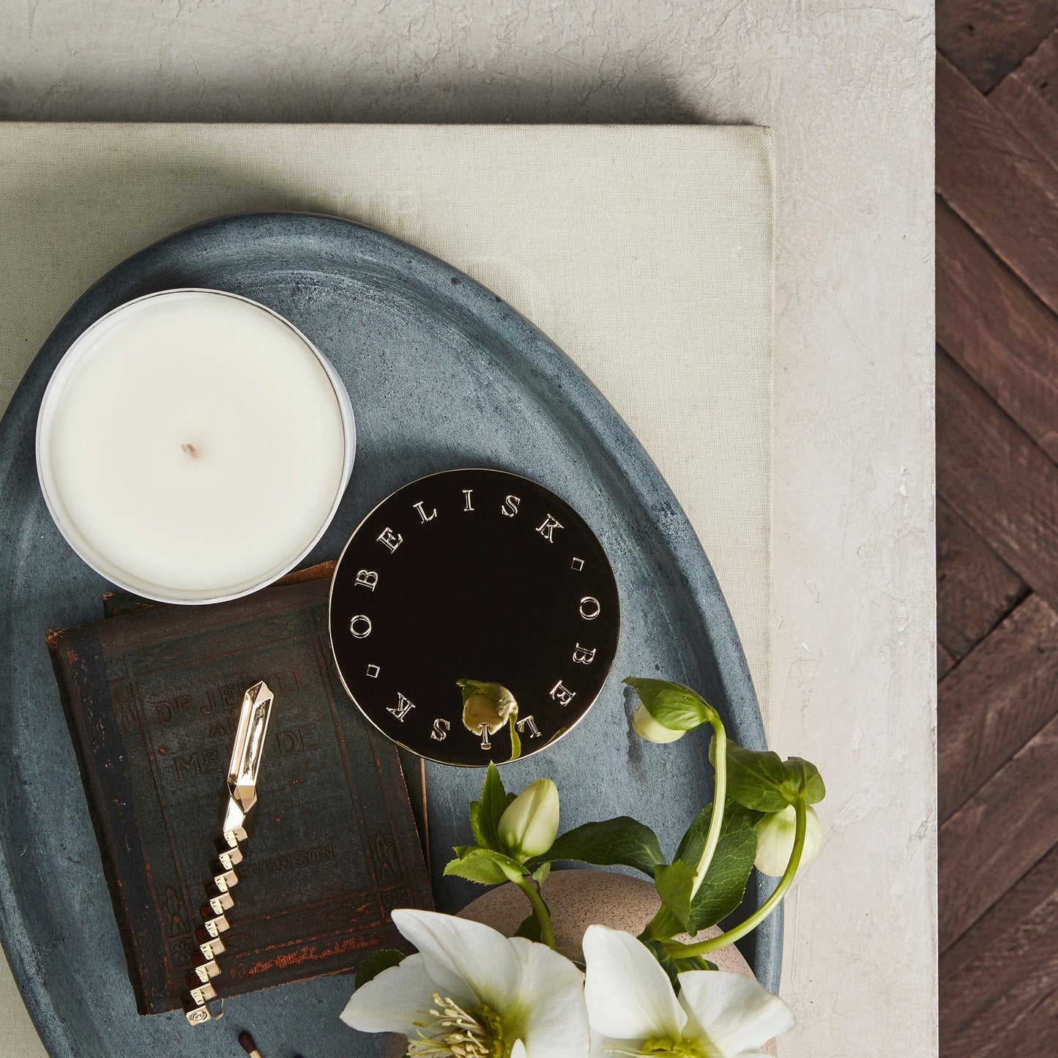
How wide is the antique leather book @ (x=181, y=793), so I know how far to open the claw?
=> 93 millimeters.
Please identify which of the green stem @ (x=712, y=832) and the gold geometric charm is nearest the camera.
=> The green stem.
How wide is the silver candle tin rim where the fingers would close on it?
=> 93 millimeters.
What would a ruler say the antique leather book @ (x=181, y=793) is, lengthwise?
=> 133 millimeters.
